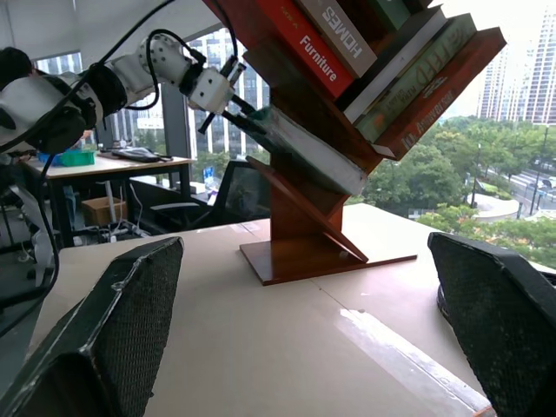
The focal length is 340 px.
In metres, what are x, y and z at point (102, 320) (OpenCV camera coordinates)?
(-0.030, 0.020, 0.060)

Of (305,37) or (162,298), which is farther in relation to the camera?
(305,37)

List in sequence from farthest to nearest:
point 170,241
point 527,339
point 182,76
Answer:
point 182,76
point 170,241
point 527,339

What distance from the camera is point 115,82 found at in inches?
17.21

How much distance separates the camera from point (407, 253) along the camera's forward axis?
25.12 inches

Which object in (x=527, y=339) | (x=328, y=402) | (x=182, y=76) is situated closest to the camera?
(x=527, y=339)

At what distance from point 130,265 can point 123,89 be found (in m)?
0.441

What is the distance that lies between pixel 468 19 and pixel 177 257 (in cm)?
57.5

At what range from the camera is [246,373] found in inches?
13.95

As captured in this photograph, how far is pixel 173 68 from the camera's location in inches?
18.29

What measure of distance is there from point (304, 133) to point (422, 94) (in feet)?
0.595

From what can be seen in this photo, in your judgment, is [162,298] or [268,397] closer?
[162,298]

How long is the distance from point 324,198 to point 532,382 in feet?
1.778

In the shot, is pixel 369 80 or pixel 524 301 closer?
pixel 524 301

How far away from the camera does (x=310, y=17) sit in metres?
0.418

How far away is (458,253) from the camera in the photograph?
86 mm

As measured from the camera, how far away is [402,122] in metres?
0.490

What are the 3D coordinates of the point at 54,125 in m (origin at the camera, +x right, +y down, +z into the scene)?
(-0.237, -0.090, 0.367)

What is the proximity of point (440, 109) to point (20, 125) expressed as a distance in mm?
517

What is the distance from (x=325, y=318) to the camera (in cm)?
44.8

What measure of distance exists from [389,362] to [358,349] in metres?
0.036

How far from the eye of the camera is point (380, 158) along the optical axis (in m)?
0.535

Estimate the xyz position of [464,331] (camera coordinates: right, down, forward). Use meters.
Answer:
(0.047, 0.030, 0.083)
